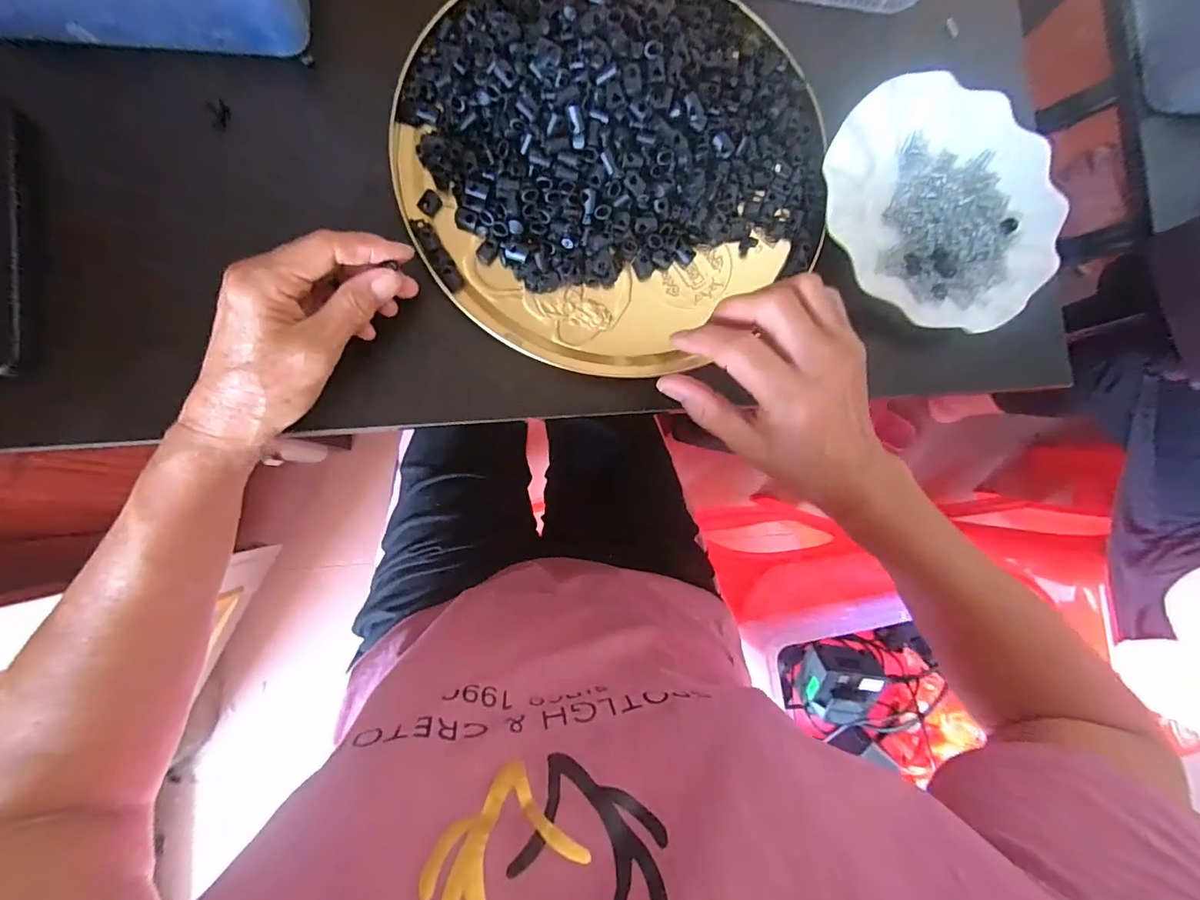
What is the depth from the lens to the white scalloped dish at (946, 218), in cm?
37.9
